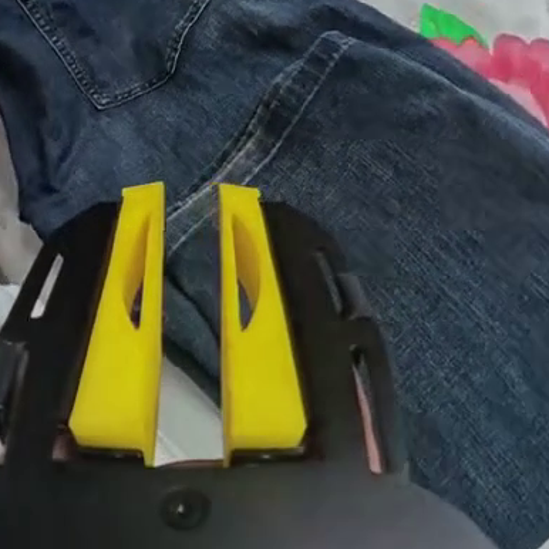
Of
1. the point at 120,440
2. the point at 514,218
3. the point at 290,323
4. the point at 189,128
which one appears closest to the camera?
the point at 120,440

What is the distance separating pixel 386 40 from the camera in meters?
0.28

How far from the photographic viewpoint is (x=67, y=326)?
0.07m

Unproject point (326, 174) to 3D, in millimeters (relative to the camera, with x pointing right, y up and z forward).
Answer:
(40, 72, 292)

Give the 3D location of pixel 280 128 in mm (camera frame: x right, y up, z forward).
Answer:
(8, 113, 304)

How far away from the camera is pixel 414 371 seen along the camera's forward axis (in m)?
0.26

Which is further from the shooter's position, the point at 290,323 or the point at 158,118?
the point at 158,118

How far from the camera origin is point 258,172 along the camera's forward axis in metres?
0.31

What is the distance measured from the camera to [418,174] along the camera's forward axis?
0.878ft

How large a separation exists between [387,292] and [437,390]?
0.234ft

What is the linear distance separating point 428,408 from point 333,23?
0.963 feet

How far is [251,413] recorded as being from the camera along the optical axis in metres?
0.07

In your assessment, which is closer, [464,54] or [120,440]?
[120,440]

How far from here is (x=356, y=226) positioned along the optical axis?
281 millimetres

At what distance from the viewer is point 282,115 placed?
0.993ft

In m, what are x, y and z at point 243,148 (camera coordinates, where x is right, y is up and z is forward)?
(-0.022, 0.101, 0.314)

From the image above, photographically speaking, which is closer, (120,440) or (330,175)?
(120,440)

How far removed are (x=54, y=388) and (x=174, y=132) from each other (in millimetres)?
312

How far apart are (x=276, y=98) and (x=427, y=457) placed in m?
0.28

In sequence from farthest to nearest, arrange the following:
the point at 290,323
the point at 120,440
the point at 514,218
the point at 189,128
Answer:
1. the point at 189,128
2. the point at 514,218
3. the point at 290,323
4. the point at 120,440

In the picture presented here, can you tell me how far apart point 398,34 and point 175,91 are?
204 mm

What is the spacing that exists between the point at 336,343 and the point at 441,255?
0.20m

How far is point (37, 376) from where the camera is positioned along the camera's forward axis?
0.06m
